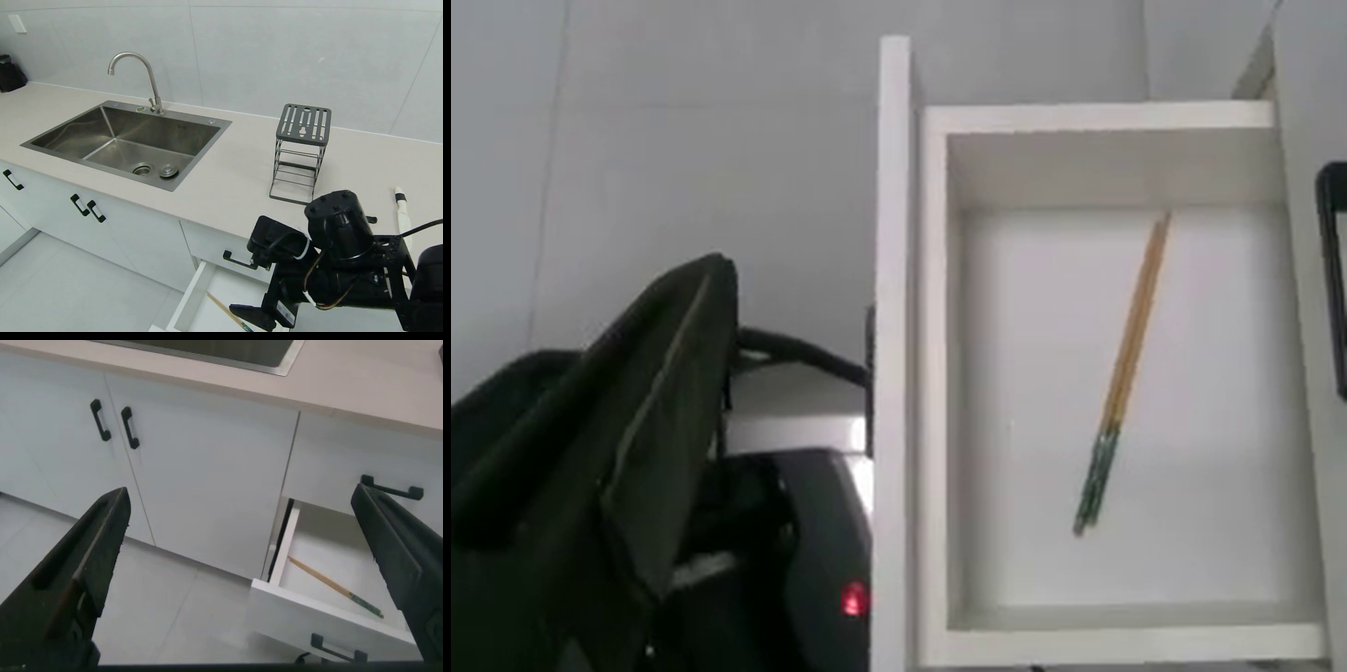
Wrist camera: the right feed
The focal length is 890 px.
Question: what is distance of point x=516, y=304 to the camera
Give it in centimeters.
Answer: Point x=516, y=304 sits about 113.8 cm away.

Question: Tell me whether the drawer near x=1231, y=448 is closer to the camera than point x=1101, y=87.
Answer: yes

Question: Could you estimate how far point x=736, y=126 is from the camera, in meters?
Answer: About 1.122 m.

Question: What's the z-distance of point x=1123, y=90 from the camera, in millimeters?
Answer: It's about 1021 mm away.

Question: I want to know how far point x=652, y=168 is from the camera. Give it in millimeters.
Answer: That's 1134 mm.

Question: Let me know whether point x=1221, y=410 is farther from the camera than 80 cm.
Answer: no

